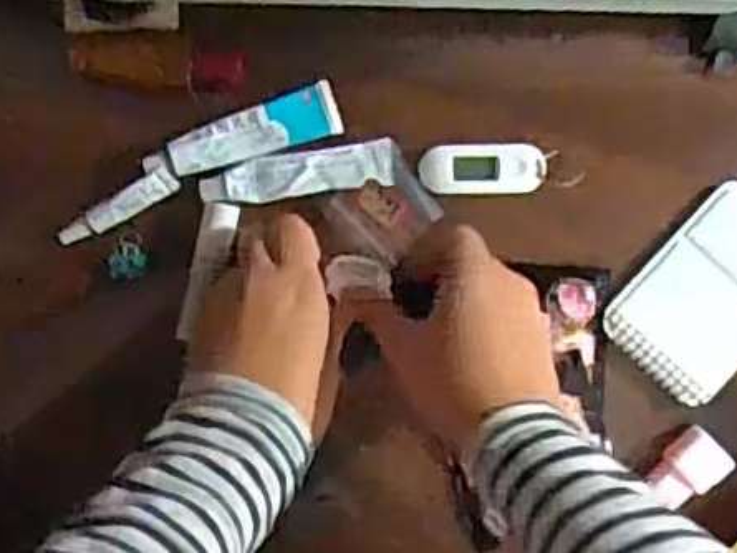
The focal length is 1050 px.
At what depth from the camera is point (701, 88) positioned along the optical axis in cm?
54.1

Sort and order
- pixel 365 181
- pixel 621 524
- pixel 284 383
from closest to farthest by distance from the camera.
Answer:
pixel 621 524 → pixel 284 383 → pixel 365 181

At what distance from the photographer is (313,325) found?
48.4 cm

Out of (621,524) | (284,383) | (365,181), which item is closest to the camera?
(621,524)

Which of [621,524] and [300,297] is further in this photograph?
[300,297]

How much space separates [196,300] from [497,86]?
7.59 inches

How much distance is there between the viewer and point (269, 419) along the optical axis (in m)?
0.453

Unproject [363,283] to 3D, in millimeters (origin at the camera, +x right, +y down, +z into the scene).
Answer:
(-3, 4, 545)

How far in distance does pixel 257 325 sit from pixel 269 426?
0.052 metres

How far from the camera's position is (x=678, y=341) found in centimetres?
54.0

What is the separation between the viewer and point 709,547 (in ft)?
1.239

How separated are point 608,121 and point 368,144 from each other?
0.124 meters

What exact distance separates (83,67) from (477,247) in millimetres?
222

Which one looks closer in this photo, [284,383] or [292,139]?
[284,383]

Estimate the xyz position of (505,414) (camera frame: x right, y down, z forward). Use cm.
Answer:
(5.5, 5.6, 42.6)

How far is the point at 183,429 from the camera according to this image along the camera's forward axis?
0.448 meters

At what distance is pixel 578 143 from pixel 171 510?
284 millimetres

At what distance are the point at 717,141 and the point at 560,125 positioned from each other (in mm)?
80

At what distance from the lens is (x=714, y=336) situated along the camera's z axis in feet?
1.774

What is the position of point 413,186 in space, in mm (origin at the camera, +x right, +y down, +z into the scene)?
(23, -46, 543)

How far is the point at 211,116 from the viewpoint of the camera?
544 millimetres

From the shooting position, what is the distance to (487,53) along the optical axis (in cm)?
55.1

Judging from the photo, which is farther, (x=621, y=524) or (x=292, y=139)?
(x=292, y=139)
